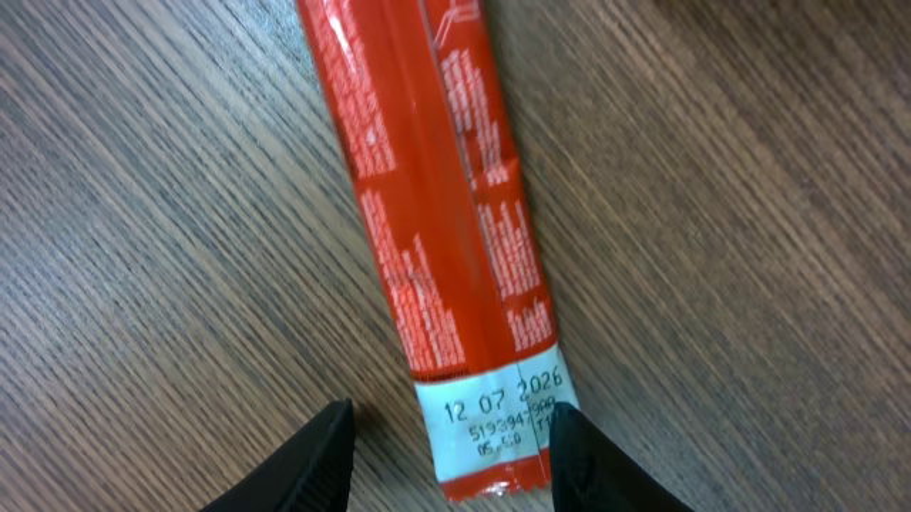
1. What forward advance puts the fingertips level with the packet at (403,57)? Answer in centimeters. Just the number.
2.3
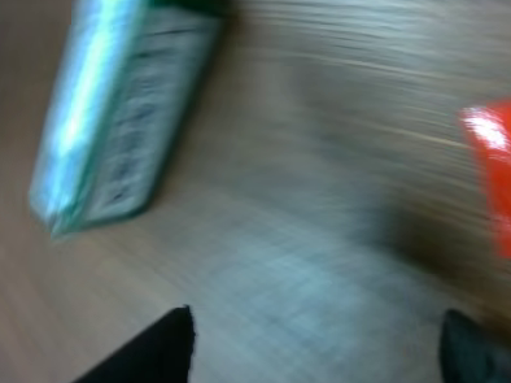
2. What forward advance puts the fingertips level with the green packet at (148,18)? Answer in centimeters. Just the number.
5.7
